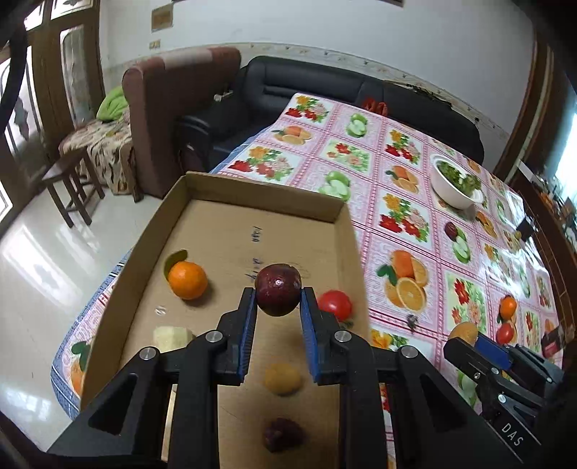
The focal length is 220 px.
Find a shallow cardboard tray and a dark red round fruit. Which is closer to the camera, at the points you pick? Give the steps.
Shallow cardboard tray: pixel (260, 189), depth ≈ 25.9 cm
Dark red round fruit: pixel (278, 290), depth ≈ 11.1 cm
Depths: 11.1 < 25.9
Closer: dark red round fruit
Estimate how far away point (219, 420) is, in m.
0.122
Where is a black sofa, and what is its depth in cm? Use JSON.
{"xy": [343, 87], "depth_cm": 115.2}
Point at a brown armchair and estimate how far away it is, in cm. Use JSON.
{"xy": [170, 108], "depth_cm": 101.7}
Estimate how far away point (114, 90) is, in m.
1.464
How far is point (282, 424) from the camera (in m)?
0.113
